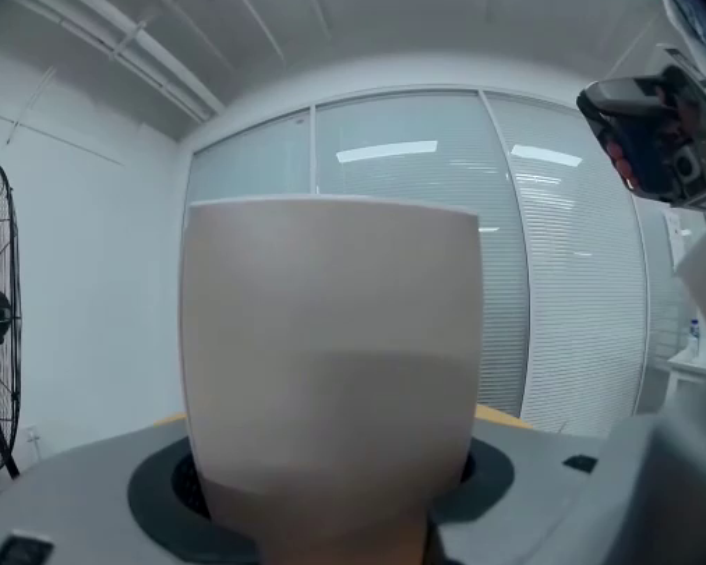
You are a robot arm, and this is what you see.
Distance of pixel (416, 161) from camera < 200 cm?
yes
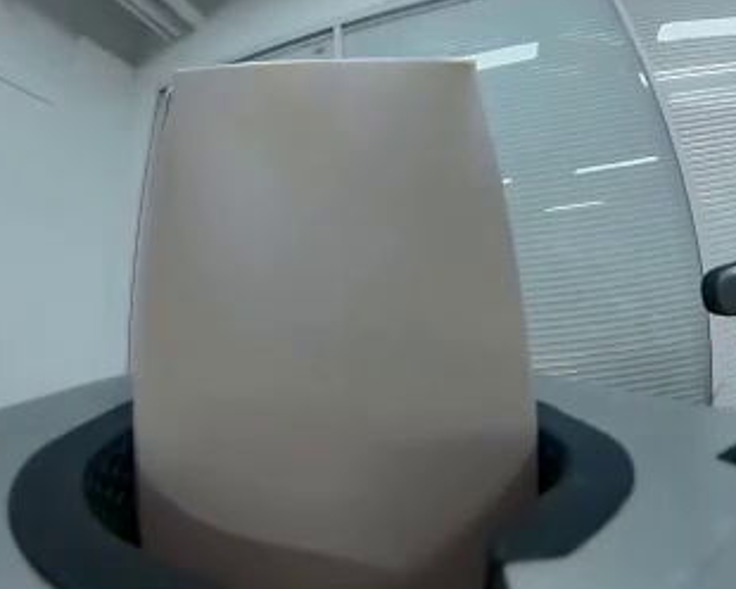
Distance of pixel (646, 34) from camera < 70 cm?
no
